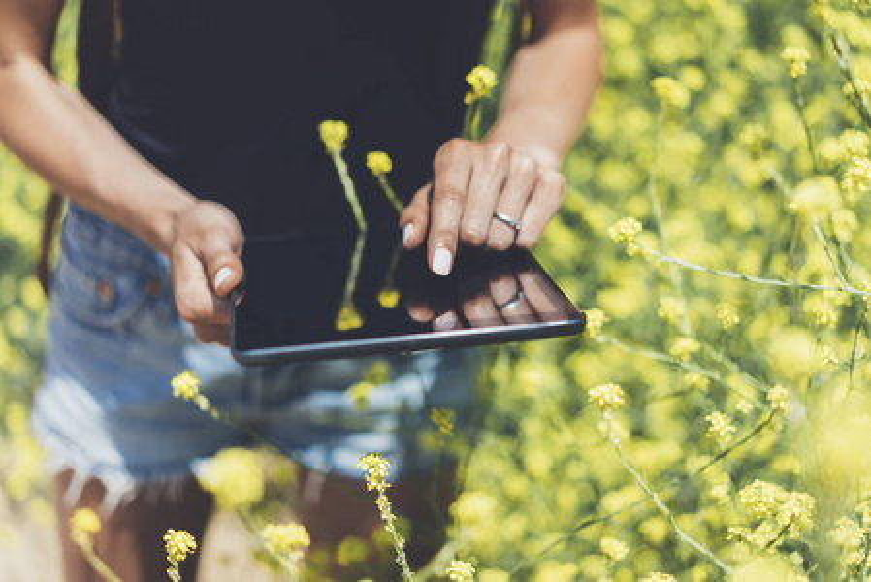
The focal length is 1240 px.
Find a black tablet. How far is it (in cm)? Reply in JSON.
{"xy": [387, 299], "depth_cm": 83.7}
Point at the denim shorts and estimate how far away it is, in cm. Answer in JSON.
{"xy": [154, 348], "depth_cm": 96.0}
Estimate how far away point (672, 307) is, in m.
1.041
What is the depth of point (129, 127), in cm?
94.0
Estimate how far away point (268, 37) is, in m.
0.915
